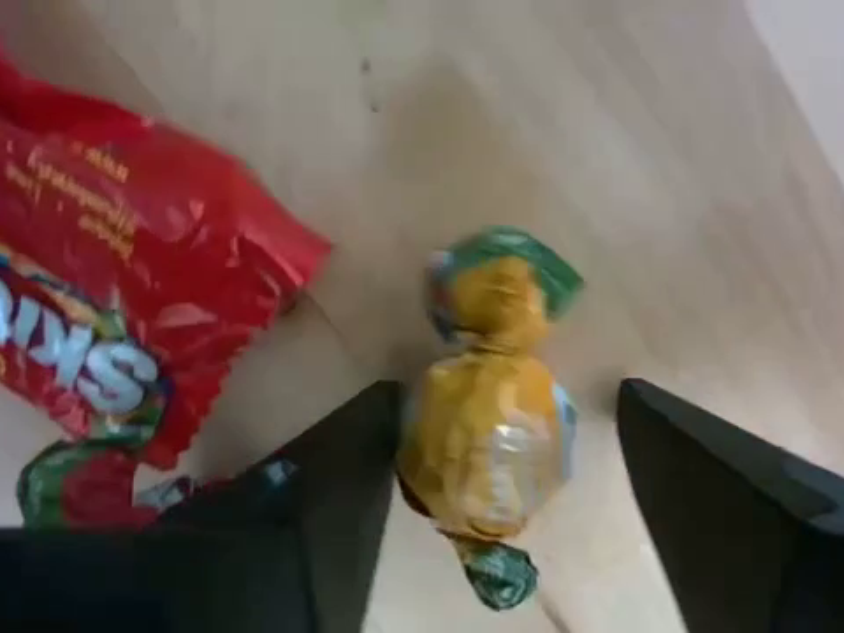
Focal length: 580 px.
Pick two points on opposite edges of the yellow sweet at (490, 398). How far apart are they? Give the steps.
Real span ≈ 5.9 cm
Edges: (470, 581), (509, 228)
Span in the image = √((509 − 470)² + (581 − 228)²) = 355 px
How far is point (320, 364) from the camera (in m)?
0.108
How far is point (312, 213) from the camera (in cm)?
10.0
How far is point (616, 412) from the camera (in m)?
0.111
